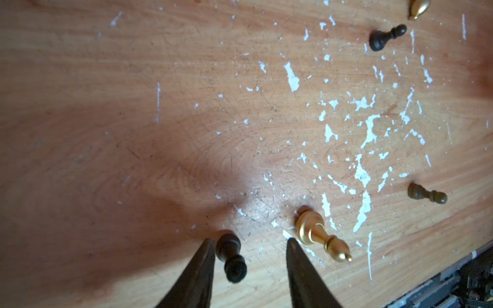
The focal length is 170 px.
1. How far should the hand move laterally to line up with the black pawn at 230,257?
Left: 12 millimeters.
